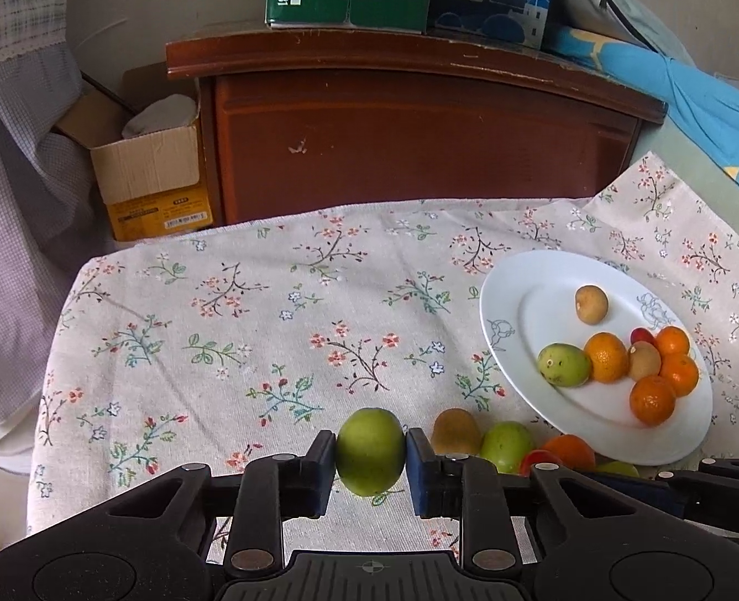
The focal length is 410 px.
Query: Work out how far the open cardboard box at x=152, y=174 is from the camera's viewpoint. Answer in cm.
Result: Approximately 39.8 cm.
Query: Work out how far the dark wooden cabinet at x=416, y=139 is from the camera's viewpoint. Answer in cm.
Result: Approximately 33.7 cm.
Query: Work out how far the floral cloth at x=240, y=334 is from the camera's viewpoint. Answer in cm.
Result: Approximately 25.8 cm.
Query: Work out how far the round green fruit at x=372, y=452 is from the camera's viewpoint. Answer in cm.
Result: Approximately 13.4 cm.
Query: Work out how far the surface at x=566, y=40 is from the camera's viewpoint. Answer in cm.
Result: Approximately 47.4 cm.
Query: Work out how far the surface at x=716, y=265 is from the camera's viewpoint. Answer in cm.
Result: Approximately 31.2 cm.
